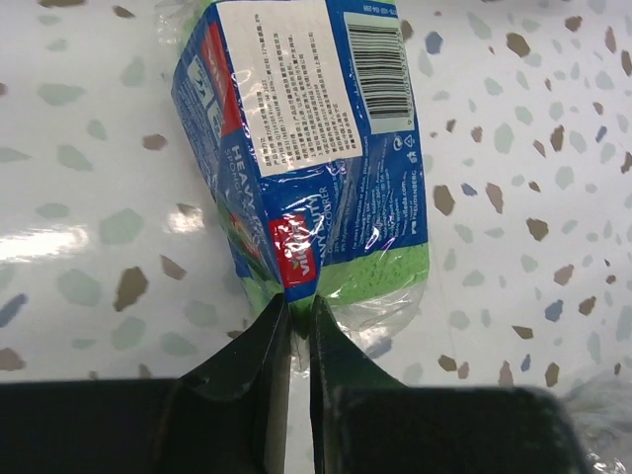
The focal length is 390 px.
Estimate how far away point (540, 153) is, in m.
0.263
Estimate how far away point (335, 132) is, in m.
0.123
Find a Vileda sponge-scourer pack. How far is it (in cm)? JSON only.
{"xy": [292, 93], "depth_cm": 11.6}
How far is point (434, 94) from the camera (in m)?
0.236
